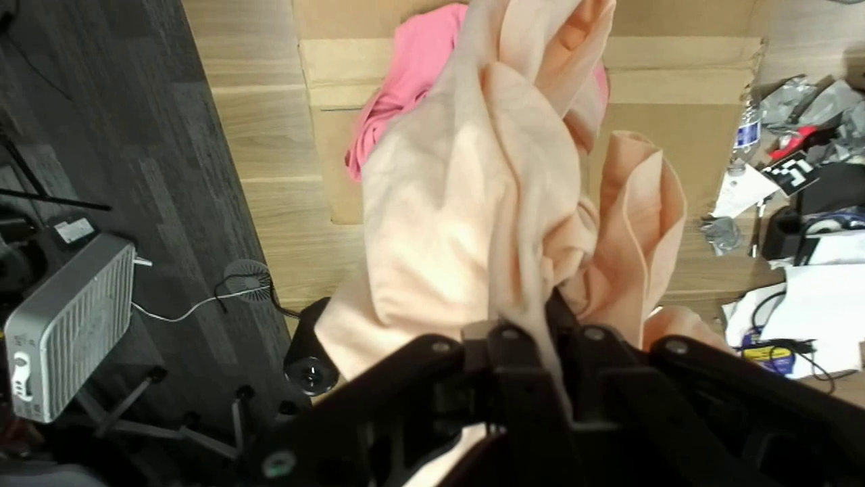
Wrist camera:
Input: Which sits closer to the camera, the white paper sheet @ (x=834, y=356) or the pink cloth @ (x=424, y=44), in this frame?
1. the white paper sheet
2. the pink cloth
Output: 2. the pink cloth
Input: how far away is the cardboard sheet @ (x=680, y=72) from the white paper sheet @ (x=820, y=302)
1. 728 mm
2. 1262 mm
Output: 1. 728 mm
